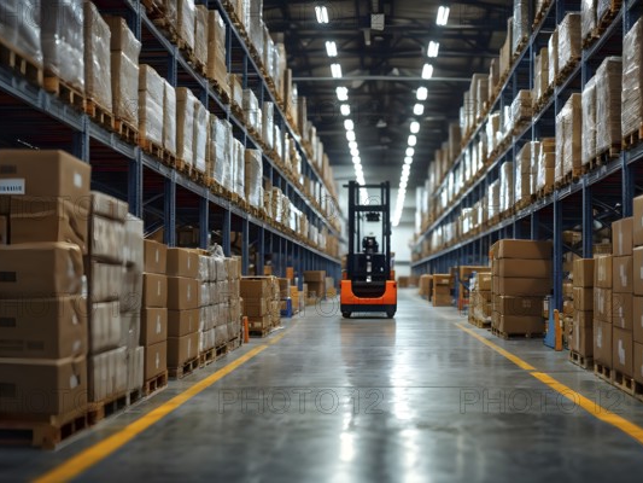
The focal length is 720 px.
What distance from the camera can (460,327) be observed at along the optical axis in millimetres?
14086

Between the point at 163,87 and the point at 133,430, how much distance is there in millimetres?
4619

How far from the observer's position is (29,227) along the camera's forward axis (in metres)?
4.52

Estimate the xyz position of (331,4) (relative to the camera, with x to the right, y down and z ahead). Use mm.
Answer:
(260, -6361, 19202)

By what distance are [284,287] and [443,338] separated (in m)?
6.57

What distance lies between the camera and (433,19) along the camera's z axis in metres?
20.2

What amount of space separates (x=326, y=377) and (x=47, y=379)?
11.4ft

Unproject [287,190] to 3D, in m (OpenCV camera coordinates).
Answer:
(-0.97, -1.47, 20.51)

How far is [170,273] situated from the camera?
23.4ft

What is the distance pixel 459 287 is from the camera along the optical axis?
2084 cm

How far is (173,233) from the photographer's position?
9136mm

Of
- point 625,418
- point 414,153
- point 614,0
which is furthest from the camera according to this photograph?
point 414,153

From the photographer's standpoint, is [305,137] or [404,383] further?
[305,137]

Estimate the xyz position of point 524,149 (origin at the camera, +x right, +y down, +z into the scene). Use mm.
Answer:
(3640, -1657, 12777)

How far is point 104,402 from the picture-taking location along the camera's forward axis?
16.3 ft

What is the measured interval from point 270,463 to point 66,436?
1.42 meters

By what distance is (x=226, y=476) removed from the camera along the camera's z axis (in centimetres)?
370

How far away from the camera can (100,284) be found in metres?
4.94

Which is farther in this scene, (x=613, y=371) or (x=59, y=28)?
(x=613, y=371)

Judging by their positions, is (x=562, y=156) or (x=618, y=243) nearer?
(x=618, y=243)

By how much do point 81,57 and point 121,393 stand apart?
108 inches

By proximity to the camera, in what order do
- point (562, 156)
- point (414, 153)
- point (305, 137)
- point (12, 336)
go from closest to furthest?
1. point (12, 336)
2. point (562, 156)
3. point (305, 137)
4. point (414, 153)

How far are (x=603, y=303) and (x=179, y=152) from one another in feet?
17.3
